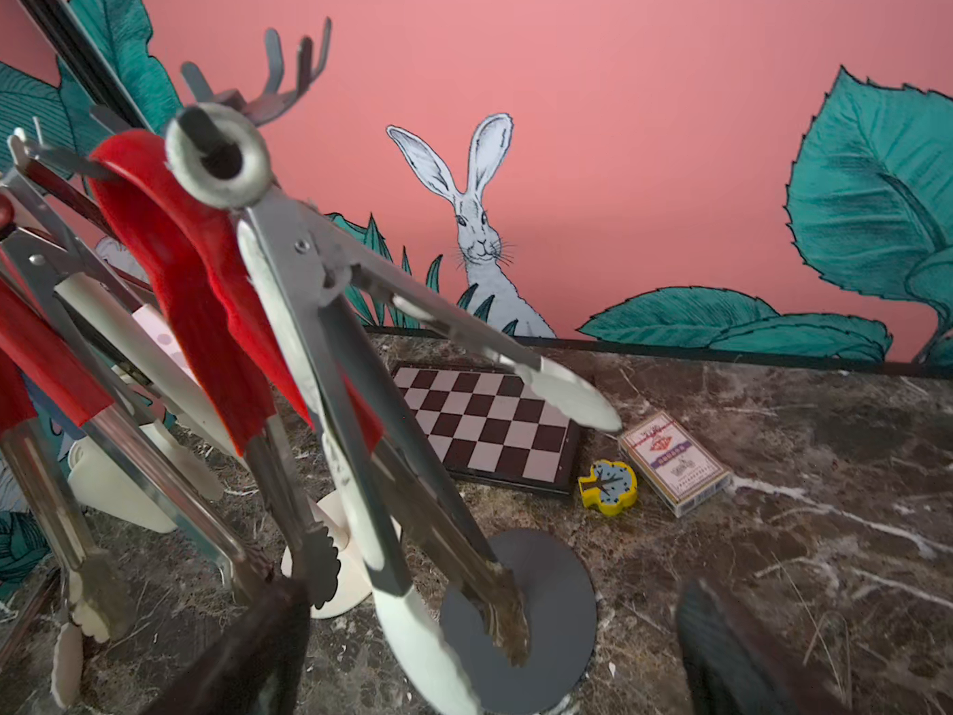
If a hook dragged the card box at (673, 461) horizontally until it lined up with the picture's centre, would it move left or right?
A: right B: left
B
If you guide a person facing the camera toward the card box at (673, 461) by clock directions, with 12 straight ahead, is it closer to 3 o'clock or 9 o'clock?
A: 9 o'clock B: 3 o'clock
A
